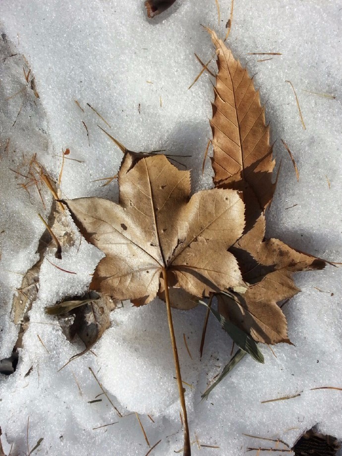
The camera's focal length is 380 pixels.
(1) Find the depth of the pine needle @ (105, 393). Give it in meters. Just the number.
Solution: 0.27
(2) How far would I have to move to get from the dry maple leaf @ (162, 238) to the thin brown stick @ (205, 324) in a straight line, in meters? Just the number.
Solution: 0.07
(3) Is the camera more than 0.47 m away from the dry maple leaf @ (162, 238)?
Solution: no
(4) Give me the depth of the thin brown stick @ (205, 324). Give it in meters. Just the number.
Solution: 0.26
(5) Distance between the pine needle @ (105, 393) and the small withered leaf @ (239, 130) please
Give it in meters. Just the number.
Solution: 0.20
